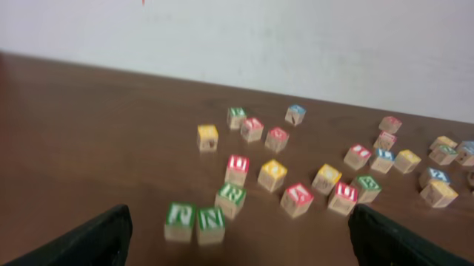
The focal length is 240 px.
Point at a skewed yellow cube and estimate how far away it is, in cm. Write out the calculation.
Position in the image: (208, 135)
Edges: (207, 125), (207, 151)
Apparent size = 151 - 125 = 26 px
Actual size: about 4.4 cm
Distance from the camera = focal length * actual size / apparent size = 240 * 4.4 / 26 = 40.6 cm
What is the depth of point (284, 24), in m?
0.540
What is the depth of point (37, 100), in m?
0.448
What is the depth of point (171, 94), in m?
0.545
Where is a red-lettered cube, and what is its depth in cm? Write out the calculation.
Position in the image: (297, 199)
Edges: (286, 210), (307, 189)
Apparent size = sqrt((307 - 286)^2 + (210 - 189)^2) = 30 px
Actual size: about 4.2 cm
Distance from the camera = focal length * actual size / apparent size = 240 * 4.2 / 30 = 33.6 cm
